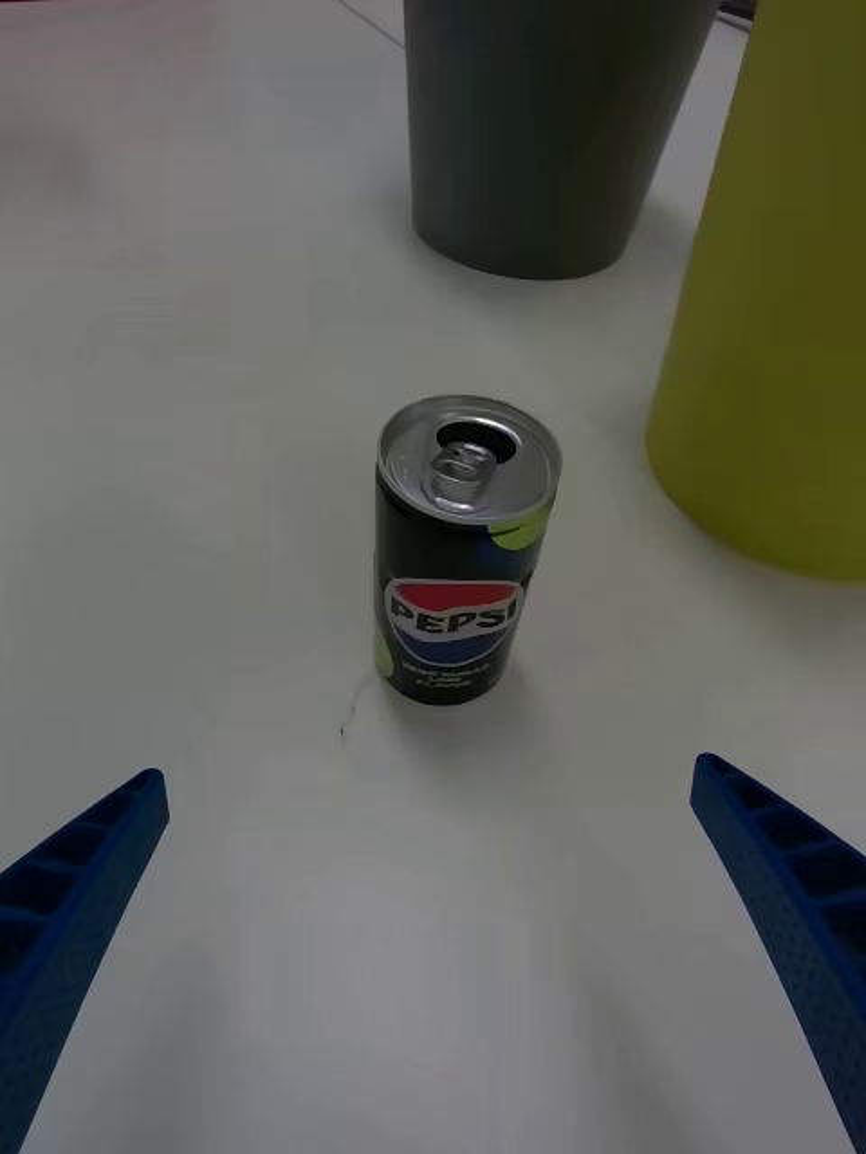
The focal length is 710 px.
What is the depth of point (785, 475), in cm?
28.3
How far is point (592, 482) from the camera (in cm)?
34.4
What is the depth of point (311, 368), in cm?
38.3
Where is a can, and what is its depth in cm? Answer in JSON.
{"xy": [460, 511], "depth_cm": 18.5}
